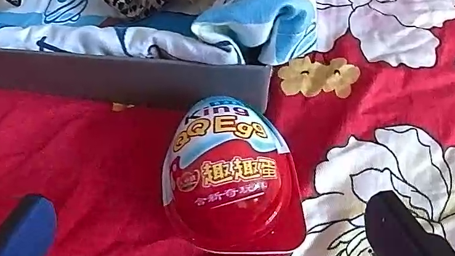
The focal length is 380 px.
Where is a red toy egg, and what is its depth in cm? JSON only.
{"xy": [230, 180], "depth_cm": 12.6}
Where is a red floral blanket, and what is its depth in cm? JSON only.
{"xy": [430, 39], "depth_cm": 20.1}
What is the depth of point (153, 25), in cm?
22.5
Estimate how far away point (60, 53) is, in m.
0.176
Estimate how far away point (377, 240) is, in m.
0.097
